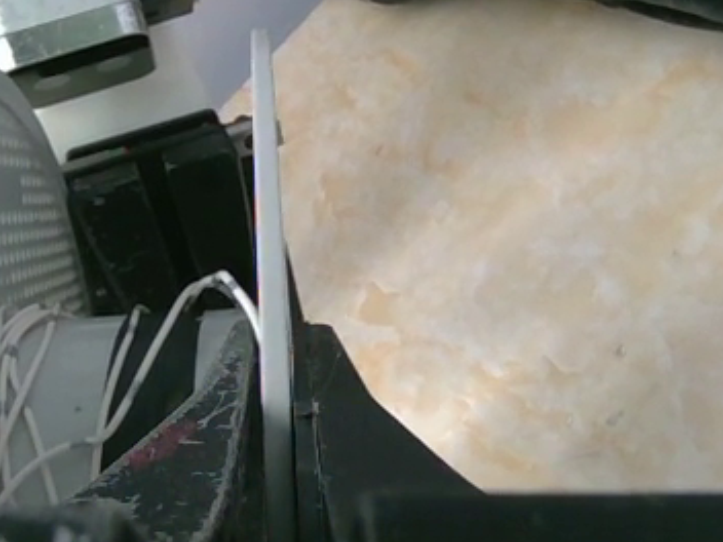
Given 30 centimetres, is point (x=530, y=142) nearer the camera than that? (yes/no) No
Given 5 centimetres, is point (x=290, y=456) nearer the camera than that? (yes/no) No
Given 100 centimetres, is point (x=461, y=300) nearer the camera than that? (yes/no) Yes
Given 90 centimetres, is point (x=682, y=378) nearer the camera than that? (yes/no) Yes
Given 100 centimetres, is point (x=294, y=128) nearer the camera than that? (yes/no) Yes
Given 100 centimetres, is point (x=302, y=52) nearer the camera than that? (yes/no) Yes
